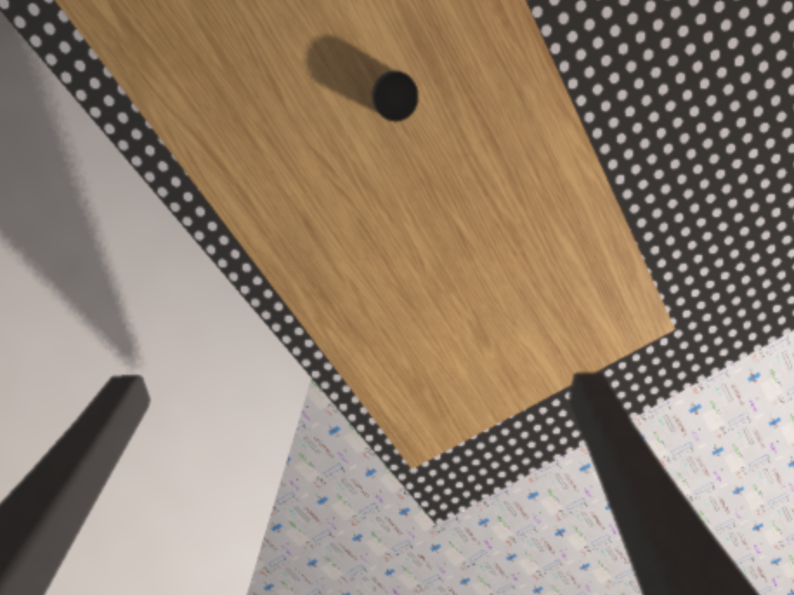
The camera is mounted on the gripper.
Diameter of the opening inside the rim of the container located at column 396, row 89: 3 cm
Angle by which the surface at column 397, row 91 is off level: 0°
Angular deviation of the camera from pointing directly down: 19°
